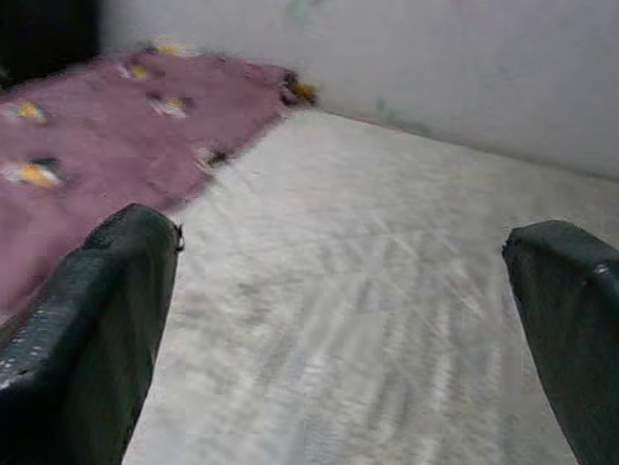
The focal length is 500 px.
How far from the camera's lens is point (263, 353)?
634 millimetres

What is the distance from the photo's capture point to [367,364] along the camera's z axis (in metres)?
0.642

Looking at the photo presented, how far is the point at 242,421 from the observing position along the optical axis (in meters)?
0.547

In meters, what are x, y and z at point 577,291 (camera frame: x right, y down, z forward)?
(0.042, 0.009, 0.079)

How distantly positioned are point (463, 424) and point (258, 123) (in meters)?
0.886

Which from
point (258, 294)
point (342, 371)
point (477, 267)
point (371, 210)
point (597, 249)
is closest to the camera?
point (597, 249)

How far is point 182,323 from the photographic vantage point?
2.165ft

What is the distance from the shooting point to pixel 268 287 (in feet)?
2.439

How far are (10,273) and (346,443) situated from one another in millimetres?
477

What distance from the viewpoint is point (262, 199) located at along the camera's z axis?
3.153ft

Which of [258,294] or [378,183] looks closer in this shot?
[258,294]

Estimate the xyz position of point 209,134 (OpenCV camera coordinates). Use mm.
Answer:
(-230, -225, 1143)

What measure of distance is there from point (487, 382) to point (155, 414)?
403mm

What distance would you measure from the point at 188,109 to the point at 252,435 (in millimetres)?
915

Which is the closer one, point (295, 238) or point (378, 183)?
point (295, 238)

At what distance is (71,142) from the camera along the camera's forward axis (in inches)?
40.36

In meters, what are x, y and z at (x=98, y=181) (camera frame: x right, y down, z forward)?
(-0.385, -0.094, 0.907)

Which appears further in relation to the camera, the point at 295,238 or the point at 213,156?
the point at 213,156

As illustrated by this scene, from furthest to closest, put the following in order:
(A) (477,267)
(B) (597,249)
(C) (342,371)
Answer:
(A) (477,267) > (C) (342,371) > (B) (597,249)

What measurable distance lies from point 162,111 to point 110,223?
1.205 metres

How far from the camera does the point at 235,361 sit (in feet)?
2.023

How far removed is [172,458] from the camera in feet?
1.645

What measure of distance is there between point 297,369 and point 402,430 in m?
0.140
